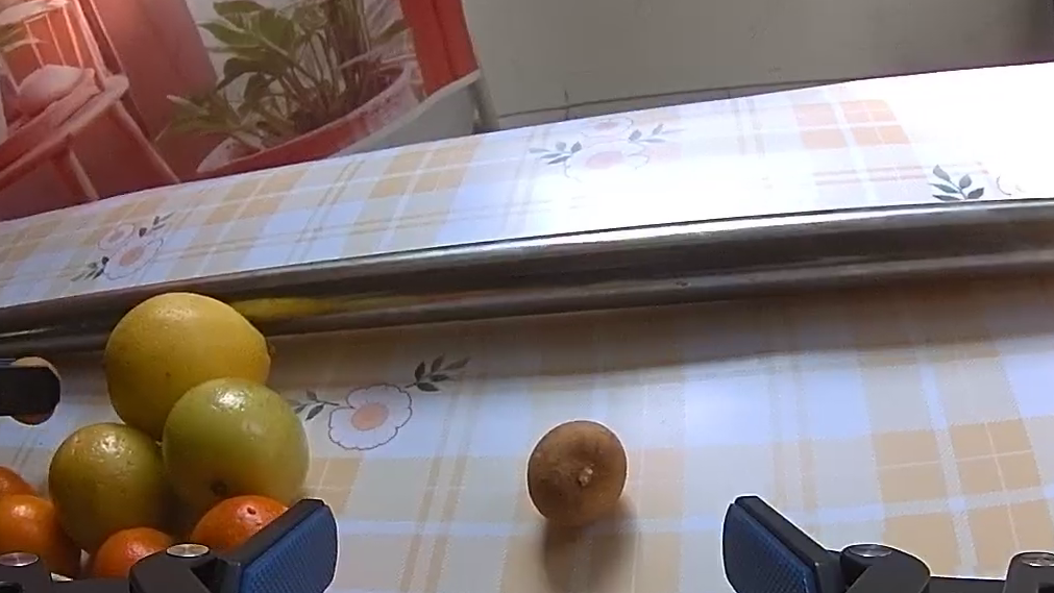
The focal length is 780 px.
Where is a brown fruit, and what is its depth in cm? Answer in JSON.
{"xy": [574, 471], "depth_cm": 20.2}
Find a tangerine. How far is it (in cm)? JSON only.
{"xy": [19, 522], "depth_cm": 22.0}
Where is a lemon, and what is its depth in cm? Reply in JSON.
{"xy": [169, 344], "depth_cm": 24.5}
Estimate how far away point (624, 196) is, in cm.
32.7
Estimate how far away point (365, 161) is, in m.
0.418
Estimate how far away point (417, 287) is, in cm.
27.8
